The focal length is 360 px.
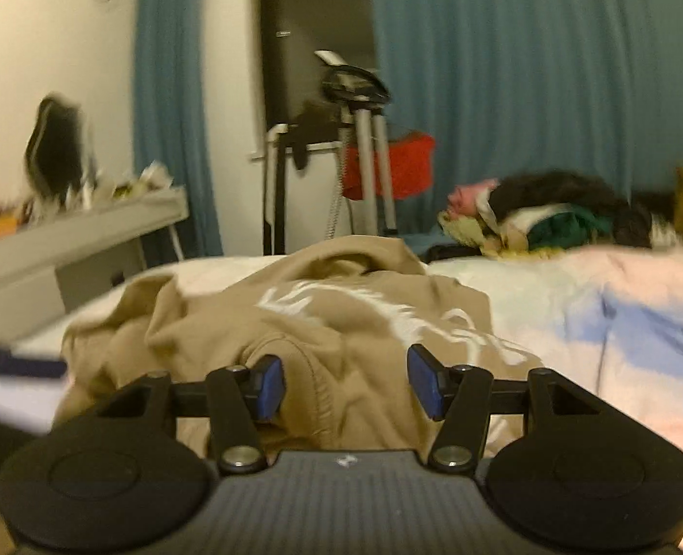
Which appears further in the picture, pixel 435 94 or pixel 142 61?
pixel 142 61

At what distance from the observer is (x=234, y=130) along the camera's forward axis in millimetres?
1646

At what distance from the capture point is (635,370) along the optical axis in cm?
22.6

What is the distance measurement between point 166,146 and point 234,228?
58.4cm

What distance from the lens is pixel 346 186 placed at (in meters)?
1.128

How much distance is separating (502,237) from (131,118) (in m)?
1.914

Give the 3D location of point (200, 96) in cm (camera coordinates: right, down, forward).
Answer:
(-72.2, -91.2, 156.1)

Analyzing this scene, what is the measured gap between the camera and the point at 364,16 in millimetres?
1395

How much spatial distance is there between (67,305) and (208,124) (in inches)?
45.26

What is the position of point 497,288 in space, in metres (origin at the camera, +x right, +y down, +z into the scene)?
(0.189, 0.014, 0.409)

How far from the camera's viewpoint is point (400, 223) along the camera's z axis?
141.1 cm

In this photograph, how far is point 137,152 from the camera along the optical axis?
64.93 inches

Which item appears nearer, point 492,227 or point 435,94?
point 492,227

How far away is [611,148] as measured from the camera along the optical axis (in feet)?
3.738

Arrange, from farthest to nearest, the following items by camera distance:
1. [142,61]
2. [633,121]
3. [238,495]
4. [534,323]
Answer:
1. [142,61]
2. [633,121]
3. [534,323]
4. [238,495]

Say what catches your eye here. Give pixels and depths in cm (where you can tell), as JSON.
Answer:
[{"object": "metal stand", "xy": [367, 149], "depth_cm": 94.3}, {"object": "cluttered desk", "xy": [80, 236], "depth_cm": 103.6}, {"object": "tan sweatshirt", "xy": [333, 315]}]

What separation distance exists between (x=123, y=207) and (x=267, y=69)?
0.995 m

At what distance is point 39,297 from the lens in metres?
0.843
